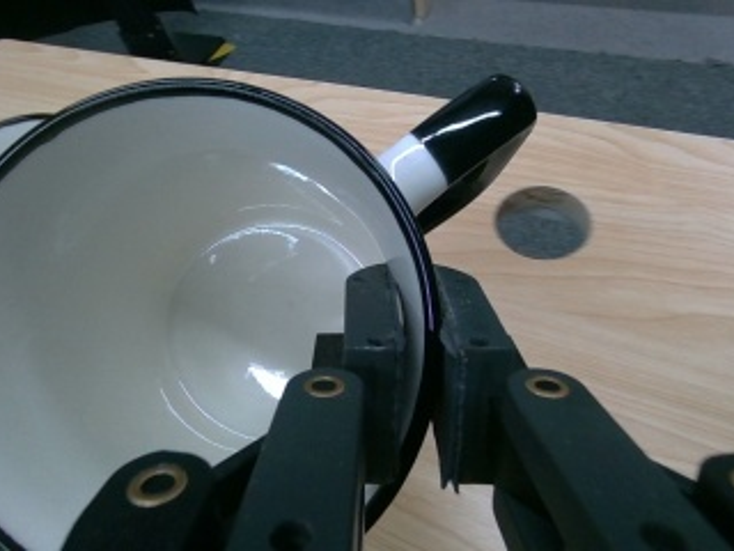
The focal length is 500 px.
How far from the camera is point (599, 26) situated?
4.146ft

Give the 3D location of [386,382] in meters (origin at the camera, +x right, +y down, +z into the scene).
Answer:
(0.003, 0.016, 0.074)

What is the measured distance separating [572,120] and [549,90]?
3.234 ft

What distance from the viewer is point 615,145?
0.936ft

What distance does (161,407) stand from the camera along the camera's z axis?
131mm

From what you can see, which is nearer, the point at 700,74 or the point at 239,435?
the point at 239,435

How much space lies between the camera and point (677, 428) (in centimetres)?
20.0

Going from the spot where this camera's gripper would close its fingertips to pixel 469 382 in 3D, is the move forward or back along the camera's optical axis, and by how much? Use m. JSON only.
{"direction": "back", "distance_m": 0.040}

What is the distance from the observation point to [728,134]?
3.355 ft

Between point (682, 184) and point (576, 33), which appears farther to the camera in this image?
point (576, 33)

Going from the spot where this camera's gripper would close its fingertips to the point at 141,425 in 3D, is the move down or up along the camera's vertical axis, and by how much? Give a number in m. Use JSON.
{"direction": "down", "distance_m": 0.031}

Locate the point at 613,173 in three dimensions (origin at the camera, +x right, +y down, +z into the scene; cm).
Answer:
(13.7, -5.7, 27.5)

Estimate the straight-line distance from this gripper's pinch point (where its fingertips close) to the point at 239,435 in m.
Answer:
0.064

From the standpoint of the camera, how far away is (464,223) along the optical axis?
273mm

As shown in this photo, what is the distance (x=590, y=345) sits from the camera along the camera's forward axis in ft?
0.738

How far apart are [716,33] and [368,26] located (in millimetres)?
880

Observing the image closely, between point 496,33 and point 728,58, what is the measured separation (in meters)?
0.538

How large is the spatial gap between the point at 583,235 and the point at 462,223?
62 millimetres

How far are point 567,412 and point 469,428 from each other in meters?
0.016

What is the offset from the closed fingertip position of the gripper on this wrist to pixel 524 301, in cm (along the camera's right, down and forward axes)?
(6.8, 0.6, 12.9)

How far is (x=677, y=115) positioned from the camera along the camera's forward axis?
107.1 cm

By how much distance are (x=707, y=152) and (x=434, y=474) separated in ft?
0.749

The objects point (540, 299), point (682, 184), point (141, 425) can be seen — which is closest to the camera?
point (141, 425)

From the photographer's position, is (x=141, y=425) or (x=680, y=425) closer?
(x=141, y=425)

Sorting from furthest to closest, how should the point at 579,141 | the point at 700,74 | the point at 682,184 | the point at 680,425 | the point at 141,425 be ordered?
the point at 700,74
the point at 579,141
the point at 682,184
the point at 680,425
the point at 141,425

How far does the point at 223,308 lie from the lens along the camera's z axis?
0.136 m

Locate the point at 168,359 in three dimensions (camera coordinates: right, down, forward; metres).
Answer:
(-0.054, 0.023, 0.135)
